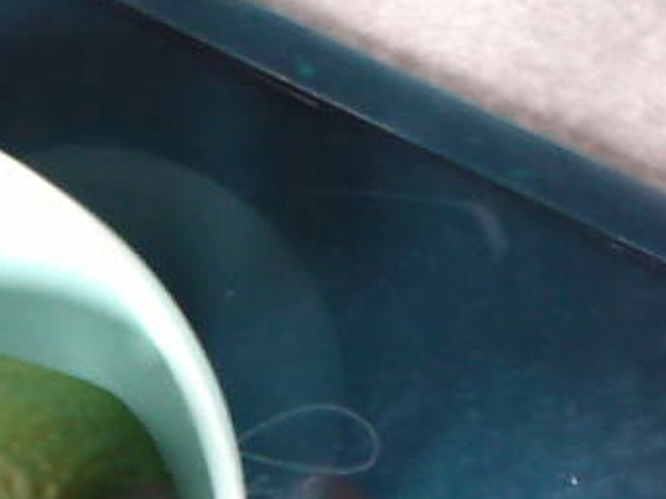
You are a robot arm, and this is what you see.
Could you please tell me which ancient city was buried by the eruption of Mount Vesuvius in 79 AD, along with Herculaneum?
The Roman city of Pompeii was buried by that eruption.
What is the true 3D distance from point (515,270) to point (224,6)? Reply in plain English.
The 3D distance between point (515,270) and point (224,6) comes to 67 millimeters.
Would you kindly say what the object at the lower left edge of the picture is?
It is a pale mint-coloured, rounded container, such as a bowl or cup, only partly in view.
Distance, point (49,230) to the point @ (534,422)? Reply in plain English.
The direct distance between point (49,230) and the point @ (534,422) works out to 87 millimeters.
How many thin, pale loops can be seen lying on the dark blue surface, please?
Just one.
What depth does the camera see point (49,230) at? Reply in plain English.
The estimated depth of point (49,230) from the camera is 120 millimeters.
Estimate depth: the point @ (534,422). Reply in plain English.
The distance between the lens and the point @ (534,422) is 153 millimeters.
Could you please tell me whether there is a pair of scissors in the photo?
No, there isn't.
